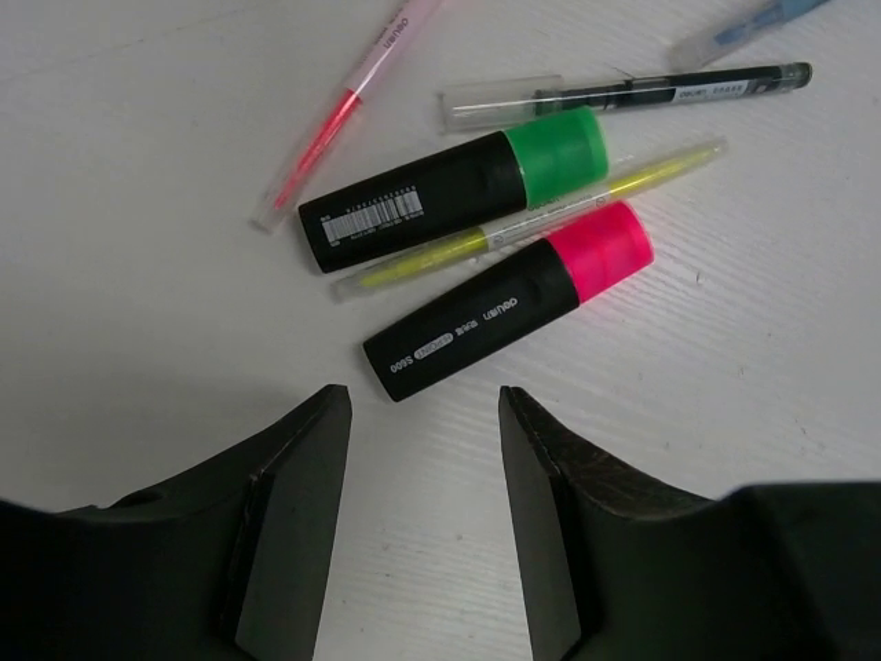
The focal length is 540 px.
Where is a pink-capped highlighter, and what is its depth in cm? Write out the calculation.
Position in the image: (511, 299)
Endpoints: (376, 374), (642, 226)
Apparent size = √((642 - 376)² + (374 - 226)²) = 304 px
Actual size ≈ 10.4 cm
Depth = focal length × actual size / apparent size = 540 × 10.4 / 304 = 18.5 cm
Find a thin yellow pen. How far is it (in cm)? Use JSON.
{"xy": [536, 223], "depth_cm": 18.6}
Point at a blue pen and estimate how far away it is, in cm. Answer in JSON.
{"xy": [749, 29], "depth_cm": 19.9}
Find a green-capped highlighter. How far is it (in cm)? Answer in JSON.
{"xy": [454, 189], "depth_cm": 17.5}
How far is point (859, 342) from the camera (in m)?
0.220
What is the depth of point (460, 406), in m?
0.194
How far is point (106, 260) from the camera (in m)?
0.172
